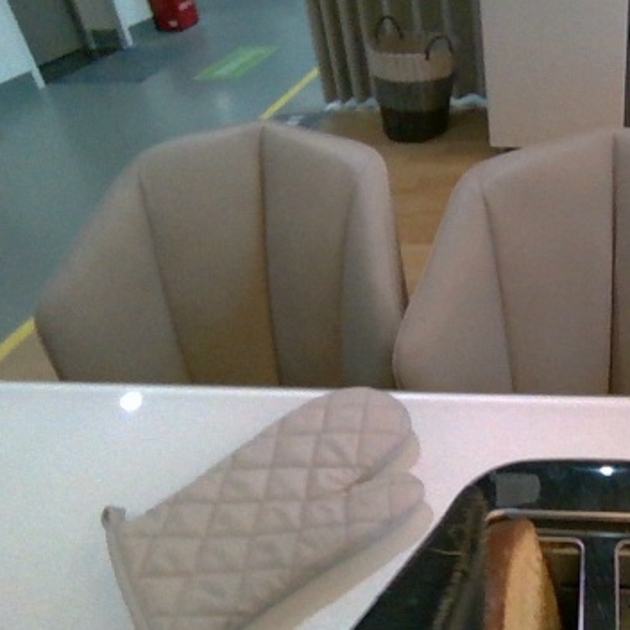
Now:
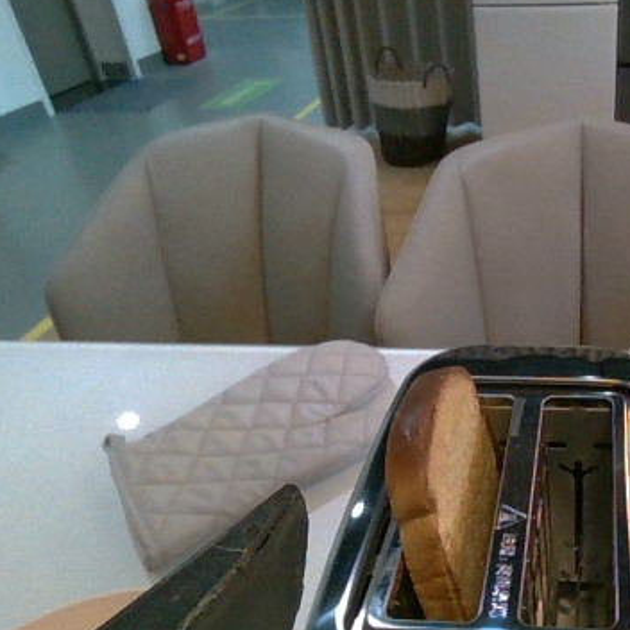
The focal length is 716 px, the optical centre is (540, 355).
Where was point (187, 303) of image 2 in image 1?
[187, 323]
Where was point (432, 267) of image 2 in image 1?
[453, 297]
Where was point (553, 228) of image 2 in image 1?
[583, 248]
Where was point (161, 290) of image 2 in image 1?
[160, 313]
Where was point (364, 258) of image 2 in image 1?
[378, 285]
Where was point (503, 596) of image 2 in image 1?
out of view
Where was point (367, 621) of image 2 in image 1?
out of view
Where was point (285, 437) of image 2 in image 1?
[302, 513]
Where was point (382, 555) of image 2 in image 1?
out of view
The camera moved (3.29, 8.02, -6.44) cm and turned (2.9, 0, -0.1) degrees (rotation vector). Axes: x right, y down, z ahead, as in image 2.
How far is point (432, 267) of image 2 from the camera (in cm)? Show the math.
Match in image 1: (453, 297)
Lens distortion: small
With the camera's turn undone = (453, 297) rotated by (-2.9, 0, 0.1) degrees = (453, 333)
Parallax in y = 333 - 267 = 66 px
Pixels from centre = 333 - 355 = -22 px
Depth = (focal length × move down - pixels from centre × move ahead) / parallax = (716 × 8.02 - (-22) × (-6.44)) / 66 = (5742.32 - 141.68) / 66 = 5600.64 / 66 = 84.9 cm
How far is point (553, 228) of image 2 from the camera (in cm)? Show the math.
Match in image 1: (583, 248)
Lens distortion: small
With the camera's turn undone = (583, 248) rotated by (-2.9, 0, 0.1) degrees = (583, 285)
Parallax in y = 285 - 228 = 57 px
Pixels from centre = 285 - 355 = -70 px
Depth = (focal length × move down - pixels from centre × move ahead) / parallax = (716 × 8.02 - (-70) × (-6.44)) / 57 = (5742.32 - 450.8) / 57 = 5291.52 / 57 = 92.8 cm
